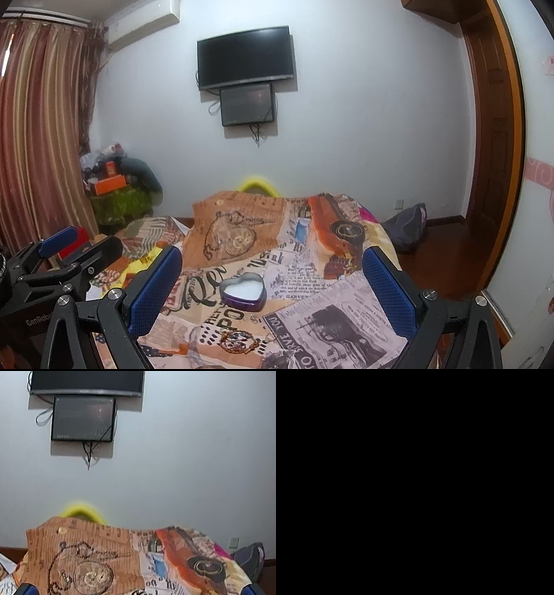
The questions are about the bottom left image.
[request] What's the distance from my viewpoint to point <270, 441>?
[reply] From the viewpoint of this photo, point <270, 441> is 1.75 metres away.
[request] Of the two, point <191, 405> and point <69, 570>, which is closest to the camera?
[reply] Of point <191, 405> and point <69, 570>, nearest the camera position is point <69, 570>.
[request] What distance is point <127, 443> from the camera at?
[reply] The estimated depth of point <127, 443> from the camera is 1.58 metres.
